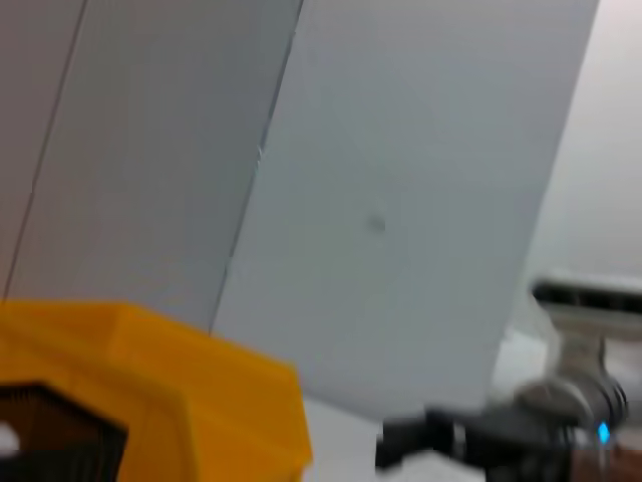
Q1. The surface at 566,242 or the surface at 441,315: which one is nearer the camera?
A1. surface at 441,315

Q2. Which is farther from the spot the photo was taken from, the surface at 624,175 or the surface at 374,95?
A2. surface at 624,175

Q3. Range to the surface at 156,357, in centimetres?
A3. 52.1

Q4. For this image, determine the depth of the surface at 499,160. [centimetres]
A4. 83.3

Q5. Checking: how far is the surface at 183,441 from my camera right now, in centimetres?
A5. 35.0

